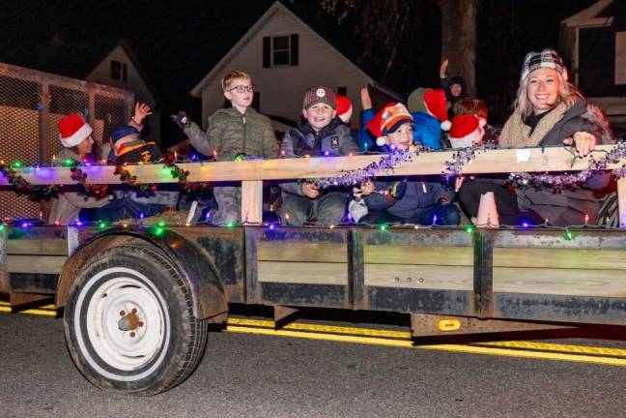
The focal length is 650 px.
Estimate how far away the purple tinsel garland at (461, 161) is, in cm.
332.6
